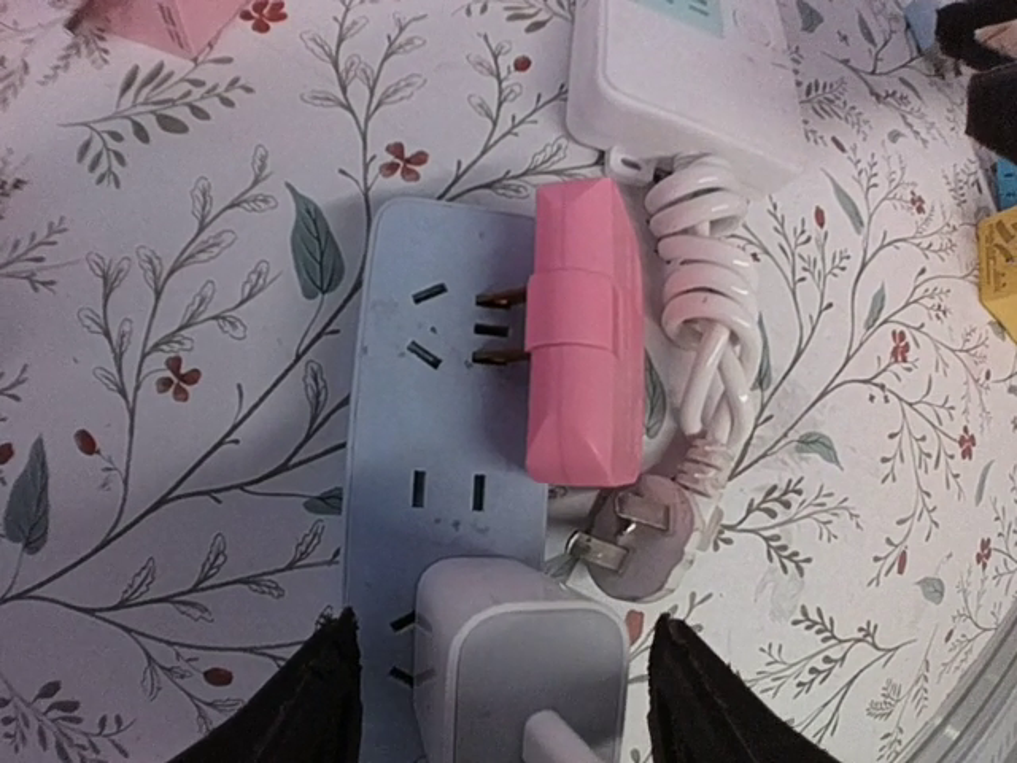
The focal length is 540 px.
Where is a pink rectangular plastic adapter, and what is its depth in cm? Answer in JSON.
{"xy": [580, 352], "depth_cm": 9.6}
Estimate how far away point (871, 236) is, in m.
0.194
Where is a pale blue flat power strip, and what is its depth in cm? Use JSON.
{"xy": [431, 414], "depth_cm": 11.1}
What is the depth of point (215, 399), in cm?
12.6
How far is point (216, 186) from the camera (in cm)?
13.3
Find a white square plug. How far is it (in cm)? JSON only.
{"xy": [517, 652], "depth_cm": 6.8}
